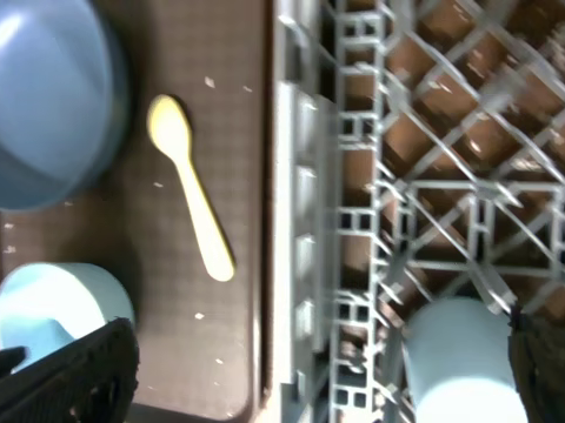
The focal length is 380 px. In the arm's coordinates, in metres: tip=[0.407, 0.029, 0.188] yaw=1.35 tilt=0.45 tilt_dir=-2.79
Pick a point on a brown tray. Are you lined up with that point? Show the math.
Brown tray: at (194, 41)
Where the gripper would land: (381, 245)
Gap right in the image: about -0.151 m
Gap up in the image: about 0.158 m
Image right, in the arm's axes = (cos(yaw), sin(yaw)) = (cos(1.35), sin(1.35)) = (0.219, 0.976)
Image up, in the arm's axes = (-sin(yaw), cos(yaw)) = (-0.976, 0.219)
Move = gap right * image right + gap up * image up = -0.151 * (0.219, 0.976) + 0.158 * (-0.976, 0.219) = (-0.187, -0.113) m
New position = tip + move = (0.407, 0.029) + (-0.187, -0.113) = (0.220, -0.084) m
Length of the move = sqrt((-0.187)^2 + (-0.113)^2) = 0.218 m
Lined up (within 0.02 m)? 0.218 >= 0.02, so no
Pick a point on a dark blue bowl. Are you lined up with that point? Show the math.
Dark blue bowl: at (38, 111)
Where the gripper would land: (381, 245)
Gap right in the image: about -0.317 m
Gap up in the image: about 0.111 m
Image right, in the arm's axes = (cos(yaw), sin(yaw)) = (cos(1.35), sin(1.35)) = (0.219, 0.976)
Image up, in the arm's axes = (-sin(yaw), cos(yaw)) = (-0.976, 0.219)
Move = gap right * image right + gap up * image up = -0.317 * (0.219, 0.976) + 0.111 * (-0.976, 0.219) = (-0.178, -0.285) m
New position = tip + move = (0.407, 0.029) + (-0.178, -0.285) = (0.229, -0.256) m
Length of the move = sqrt((-0.178)^2 + (-0.285)^2) = 0.336 m
Lined up (within 0.02 m)? 0.336 >= 0.02, so no
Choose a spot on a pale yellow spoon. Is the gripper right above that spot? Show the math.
Pale yellow spoon: at (168, 127)
Where the gripper would land: (381, 245)
Gap right in the image: about -0.175 m
Gap up in the image: about 0.091 m
Image right, in the arm's axes = (cos(yaw), sin(yaw)) = (cos(1.35), sin(1.35)) = (0.219, 0.976)
Image up, in the arm's axes = (-sin(yaw), cos(yaw)) = (-0.976, 0.219)
Move = gap right * image right + gap up * image up = -0.175 * (0.219, 0.976) + 0.091 * (-0.976, 0.219) = (-0.127, -0.151) m
New position = tip + move = (0.407, 0.029) + (-0.127, -0.151) = (0.280, -0.122) m
Length of the move = sqrt((-0.127)^2 + (-0.151)^2) = 0.197 m
Lined up (within 0.02 m)? 0.197 >= 0.02, so no
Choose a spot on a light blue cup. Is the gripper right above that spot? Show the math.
Light blue cup: at (58, 300)
Where the gripper would land: (381, 245)
Gap right in the image: about -0.301 m
Gap up in the image: about -0.066 m
Image right, in the arm's axes = (cos(yaw), sin(yaw)) = (cos(1.35), sin(1.35)) = (0.219, 0.976)
Image up, in the arm's axes = (-sin(yaw), cos(yaw)) = (-0.976, 0.219)
Move = gap right * image right + gap up * image up = -0.301 * (0.219, 0.976) + (-0.066) * (-0.976, 0.219) = (-0.002, -0.308) m
New position = tip + move = (0.407, 0.029) + (-0.002, -0.308) = (0.405, -0.279) m
Length of the move = sqrt((-0.002)^2 + (-0.308)^2) = 0.308 m
Lined up (within 0.02 m)? 0.308 >= 0.02, so no
